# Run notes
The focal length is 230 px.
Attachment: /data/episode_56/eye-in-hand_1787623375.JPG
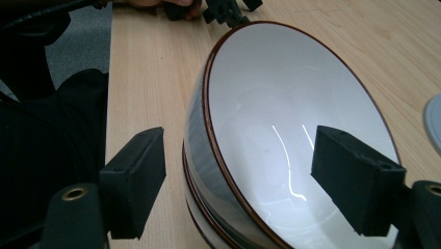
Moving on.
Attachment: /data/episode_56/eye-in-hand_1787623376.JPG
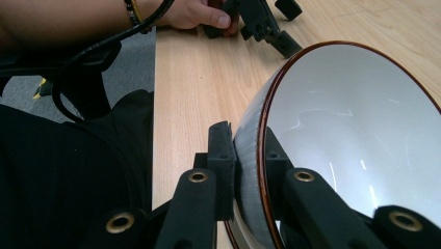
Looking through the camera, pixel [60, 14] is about 33 cm away.
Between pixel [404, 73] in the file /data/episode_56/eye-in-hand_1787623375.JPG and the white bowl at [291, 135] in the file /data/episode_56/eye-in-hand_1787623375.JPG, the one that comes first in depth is the white bowl at [291, 135] in the file /data/episode_56/eye-in-hand_1787623375.JPG.
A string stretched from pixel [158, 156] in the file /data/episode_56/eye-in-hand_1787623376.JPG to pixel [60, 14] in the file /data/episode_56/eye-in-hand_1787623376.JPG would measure 27 cm.
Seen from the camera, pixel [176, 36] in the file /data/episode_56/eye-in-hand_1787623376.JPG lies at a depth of 37 cm.
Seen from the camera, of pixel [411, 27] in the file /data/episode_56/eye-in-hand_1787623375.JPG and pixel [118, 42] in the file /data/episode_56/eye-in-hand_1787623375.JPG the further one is pixel [411, 27] in the file /data/episode_56/eye-in-hand_1787623375.JPG.
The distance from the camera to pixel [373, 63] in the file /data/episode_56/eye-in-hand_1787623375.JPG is 32 cm.
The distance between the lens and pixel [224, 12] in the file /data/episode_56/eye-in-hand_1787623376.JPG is 31 cm.
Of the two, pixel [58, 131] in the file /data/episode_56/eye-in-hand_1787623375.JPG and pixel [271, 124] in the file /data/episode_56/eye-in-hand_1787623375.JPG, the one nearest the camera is pixel [271, 124] in the file /data/episode_56/eye-in-hand_1787623375.JPG.
